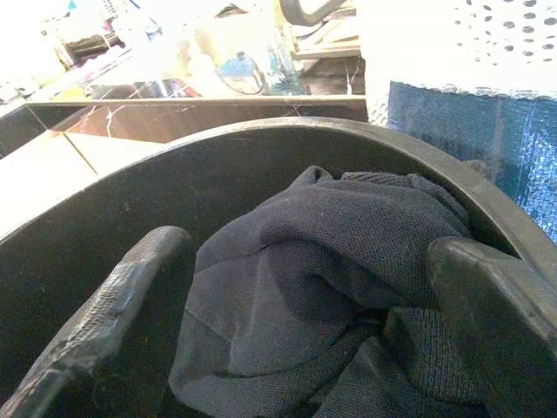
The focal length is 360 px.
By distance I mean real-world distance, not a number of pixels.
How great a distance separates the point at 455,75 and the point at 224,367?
0.193 meters

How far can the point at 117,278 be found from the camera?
2.82 inches

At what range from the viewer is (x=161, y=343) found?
0.074 m

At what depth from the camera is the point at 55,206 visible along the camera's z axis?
0.796ft

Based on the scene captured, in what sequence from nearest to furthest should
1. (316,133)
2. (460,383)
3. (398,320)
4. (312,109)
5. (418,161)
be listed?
(460,383)
(398,320)
(418,161)
(316,133)
(312,109)

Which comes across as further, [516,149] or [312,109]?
[312,109]

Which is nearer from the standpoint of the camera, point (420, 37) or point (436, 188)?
point (436, 188)

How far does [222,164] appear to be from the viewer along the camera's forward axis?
0.245 meters

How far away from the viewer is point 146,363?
67 millimetres

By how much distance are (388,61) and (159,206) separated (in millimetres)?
184

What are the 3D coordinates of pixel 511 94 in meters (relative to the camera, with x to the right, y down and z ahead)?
(0.122, -0.061, 0.186)

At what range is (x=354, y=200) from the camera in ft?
0.376

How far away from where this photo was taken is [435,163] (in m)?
0.135

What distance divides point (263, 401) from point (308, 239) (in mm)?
61

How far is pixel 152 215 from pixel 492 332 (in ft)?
0.763

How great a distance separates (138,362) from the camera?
0.214 feet

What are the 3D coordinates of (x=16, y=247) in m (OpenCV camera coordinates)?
(-0.170, 0.025, 0.230)

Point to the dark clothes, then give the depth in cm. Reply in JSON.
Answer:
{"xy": [296, 271], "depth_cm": 12.2}
